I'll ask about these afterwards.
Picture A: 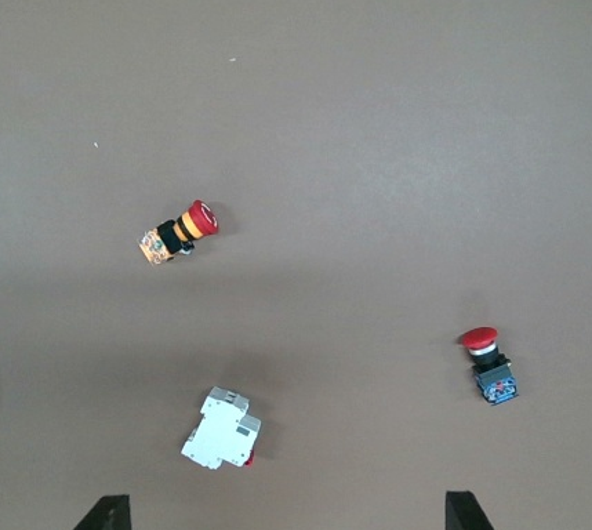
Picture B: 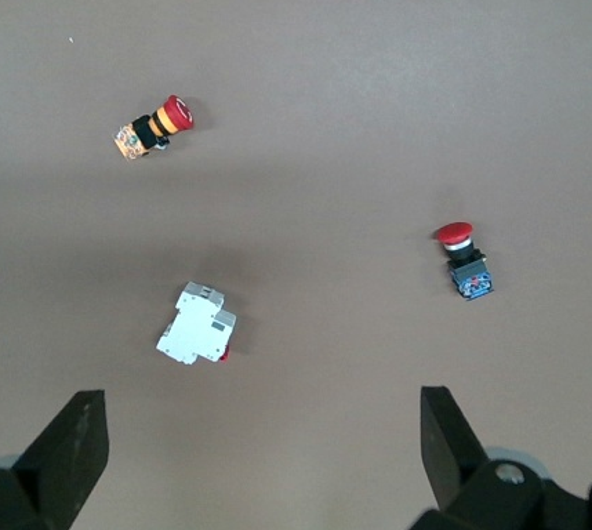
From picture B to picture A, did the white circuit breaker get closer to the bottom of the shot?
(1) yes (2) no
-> (1) yes
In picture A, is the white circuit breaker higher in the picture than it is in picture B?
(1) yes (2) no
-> (2) no
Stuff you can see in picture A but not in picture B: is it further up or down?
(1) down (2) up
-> (2) up
